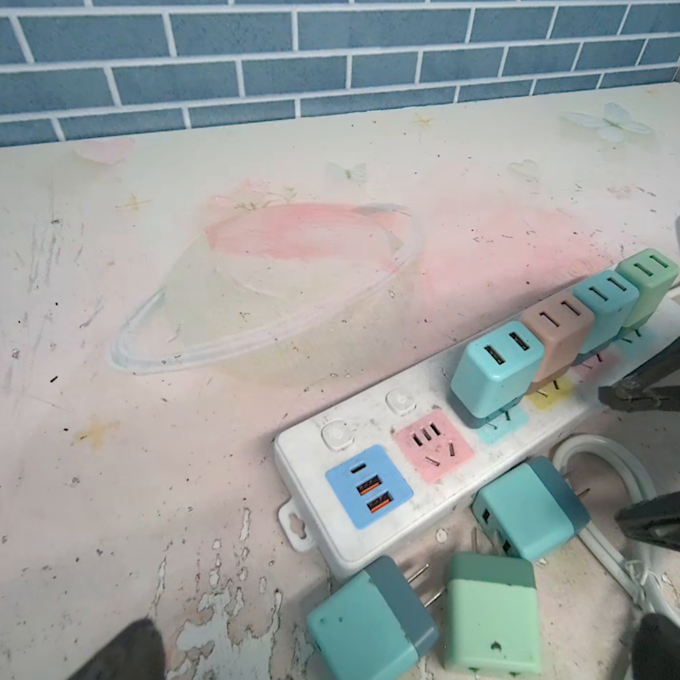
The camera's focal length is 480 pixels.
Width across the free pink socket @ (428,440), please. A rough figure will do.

3 cm

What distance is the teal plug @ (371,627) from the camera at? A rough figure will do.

21 cm

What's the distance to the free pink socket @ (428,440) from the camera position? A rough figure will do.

27 cm

